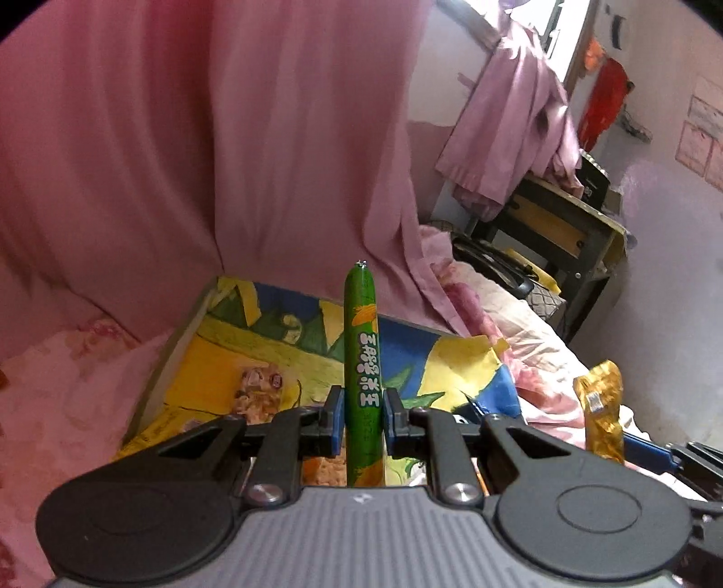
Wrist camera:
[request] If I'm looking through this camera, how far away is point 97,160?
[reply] Somewhere near 229 millimetres.
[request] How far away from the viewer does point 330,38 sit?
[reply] I'd say 328 millimetres.
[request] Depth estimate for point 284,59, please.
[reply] 314 millimetres or so.
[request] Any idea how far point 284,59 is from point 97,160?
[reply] Somewhere around 245 millimetres.
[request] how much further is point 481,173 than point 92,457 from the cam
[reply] Something like 502 millimetres.
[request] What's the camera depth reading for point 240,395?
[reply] Close to 234 millimetres.
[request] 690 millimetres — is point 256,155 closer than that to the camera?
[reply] Yes
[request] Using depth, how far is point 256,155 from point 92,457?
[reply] About 365 millimetres, straight-line.
